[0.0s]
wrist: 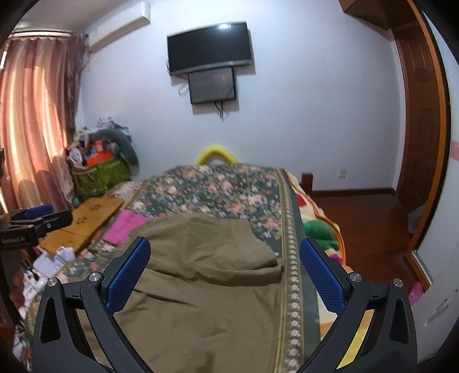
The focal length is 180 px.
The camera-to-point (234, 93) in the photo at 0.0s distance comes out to 1.30m.
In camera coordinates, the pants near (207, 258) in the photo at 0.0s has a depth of 0.36m.
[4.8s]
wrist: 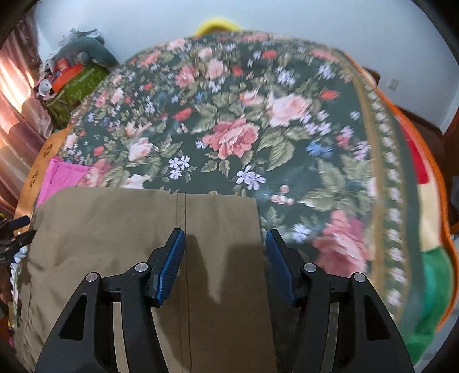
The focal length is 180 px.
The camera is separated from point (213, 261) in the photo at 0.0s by 0.34m.
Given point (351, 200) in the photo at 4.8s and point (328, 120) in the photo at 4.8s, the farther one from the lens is point (328, 120) in the photo at 4.8s.
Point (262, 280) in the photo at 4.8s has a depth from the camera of 0.12m.
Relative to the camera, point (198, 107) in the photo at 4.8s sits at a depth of 0.24m.
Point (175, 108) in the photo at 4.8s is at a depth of 0.24m.
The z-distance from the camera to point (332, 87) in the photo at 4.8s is 0.18m.
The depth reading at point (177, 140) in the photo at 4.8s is 0.20m.
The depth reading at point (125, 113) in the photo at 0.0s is 1.55m.
